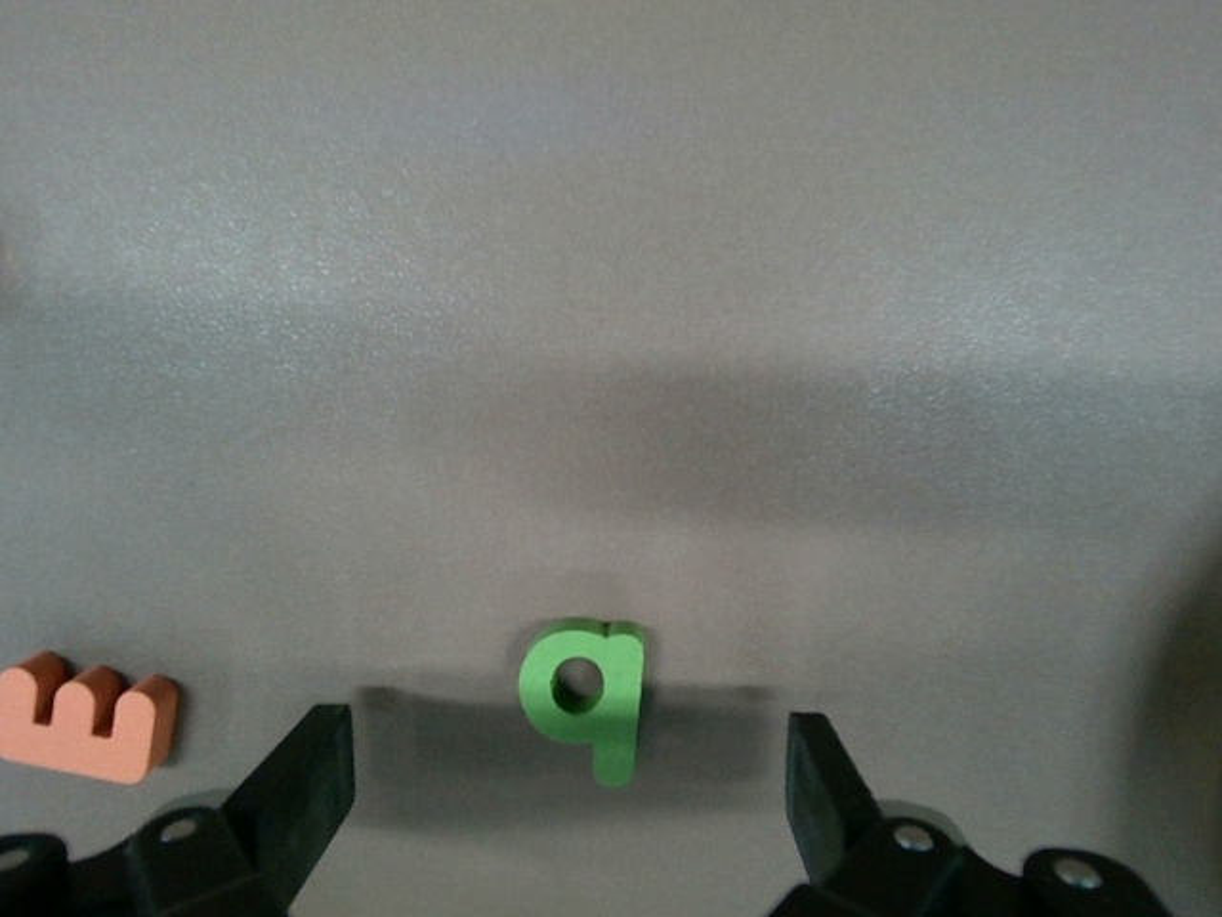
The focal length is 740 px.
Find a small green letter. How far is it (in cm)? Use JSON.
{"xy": [604, 717], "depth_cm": 14.9}
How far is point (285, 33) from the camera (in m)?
0.136
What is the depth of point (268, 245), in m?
0.141
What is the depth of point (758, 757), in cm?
15.7
